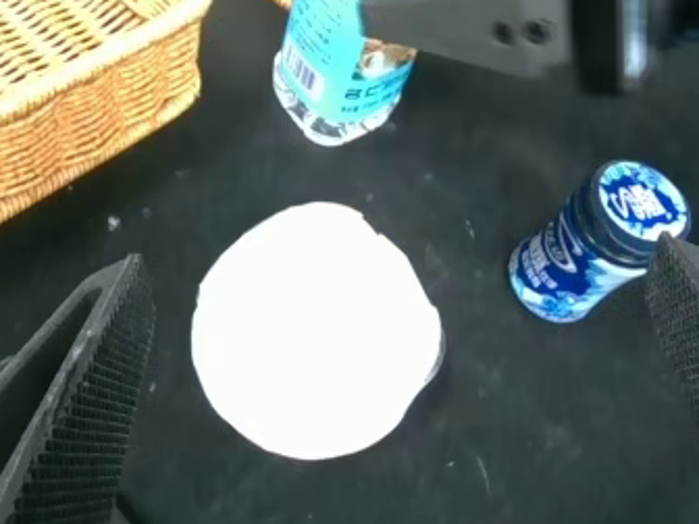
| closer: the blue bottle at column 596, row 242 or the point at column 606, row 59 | the point at column 606, row 59 |
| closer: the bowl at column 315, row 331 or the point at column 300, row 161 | the bowl at column 315, row 331 |
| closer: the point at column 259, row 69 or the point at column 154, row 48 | the point at column 154, row 48 |
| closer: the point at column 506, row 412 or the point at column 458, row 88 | the point at column 506, row 412 |
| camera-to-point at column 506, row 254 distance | 35.1 cm |
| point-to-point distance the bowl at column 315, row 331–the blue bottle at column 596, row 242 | 12.5 cm |
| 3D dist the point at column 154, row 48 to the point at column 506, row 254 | 19.6 cm |
